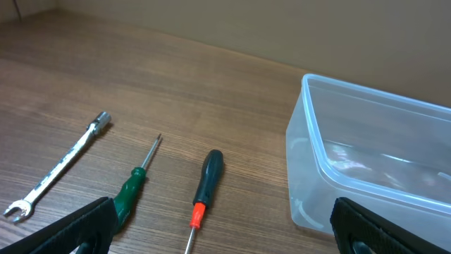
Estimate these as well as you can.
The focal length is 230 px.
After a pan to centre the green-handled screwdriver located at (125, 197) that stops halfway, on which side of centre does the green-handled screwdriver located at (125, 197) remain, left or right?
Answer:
Left
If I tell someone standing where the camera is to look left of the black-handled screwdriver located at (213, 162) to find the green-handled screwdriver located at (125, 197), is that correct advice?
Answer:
Yes
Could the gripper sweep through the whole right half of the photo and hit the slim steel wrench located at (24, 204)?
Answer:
No
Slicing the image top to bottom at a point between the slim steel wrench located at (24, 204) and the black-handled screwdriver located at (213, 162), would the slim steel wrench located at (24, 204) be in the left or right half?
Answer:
Left
